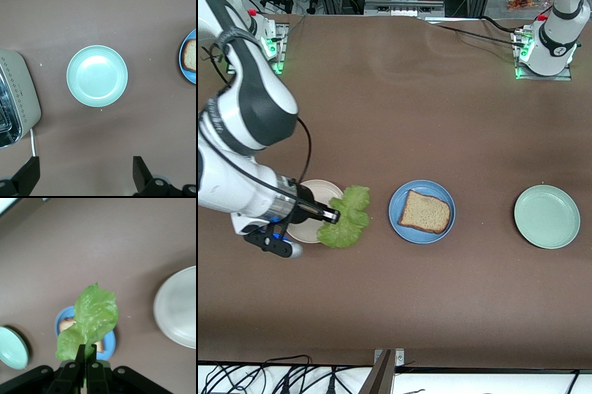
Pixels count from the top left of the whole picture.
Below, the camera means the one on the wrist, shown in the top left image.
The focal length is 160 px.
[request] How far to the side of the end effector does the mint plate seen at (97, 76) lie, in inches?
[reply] 0.5 in right.
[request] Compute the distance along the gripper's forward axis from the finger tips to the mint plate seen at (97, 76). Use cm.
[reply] 37.8 cm.
